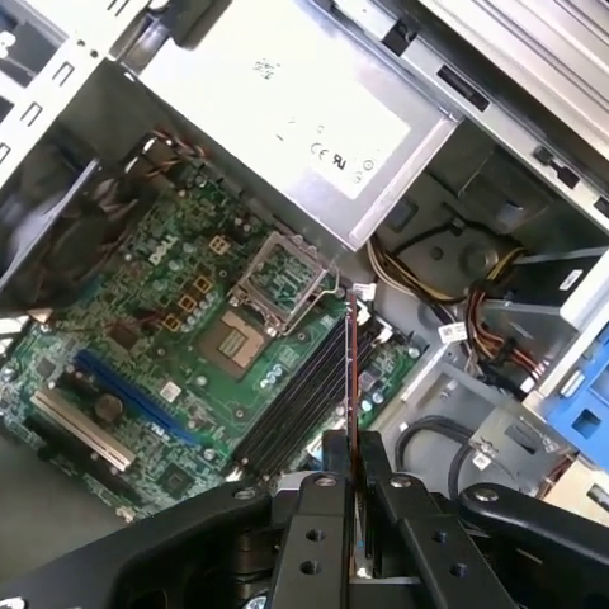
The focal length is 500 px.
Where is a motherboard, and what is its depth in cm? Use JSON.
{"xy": [190, 373], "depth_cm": 37.8}
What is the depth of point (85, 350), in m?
0.38
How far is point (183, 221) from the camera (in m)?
0.37
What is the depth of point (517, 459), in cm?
34.1
